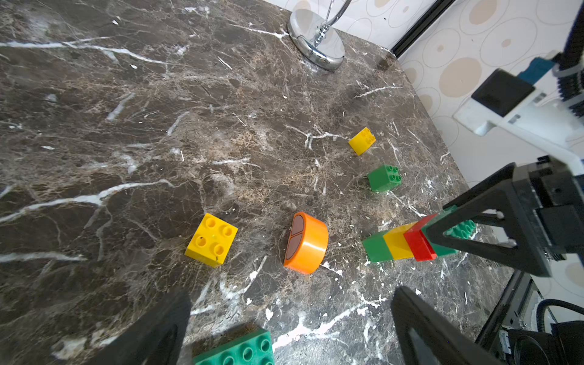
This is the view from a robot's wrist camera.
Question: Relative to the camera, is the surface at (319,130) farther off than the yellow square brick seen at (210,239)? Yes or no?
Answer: yes

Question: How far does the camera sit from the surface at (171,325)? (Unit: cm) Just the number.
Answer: 8

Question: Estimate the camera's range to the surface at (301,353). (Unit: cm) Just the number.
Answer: 21

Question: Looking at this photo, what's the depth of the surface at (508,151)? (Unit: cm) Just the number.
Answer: 56

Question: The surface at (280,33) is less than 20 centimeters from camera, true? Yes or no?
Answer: no

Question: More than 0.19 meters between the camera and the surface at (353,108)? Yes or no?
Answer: yes

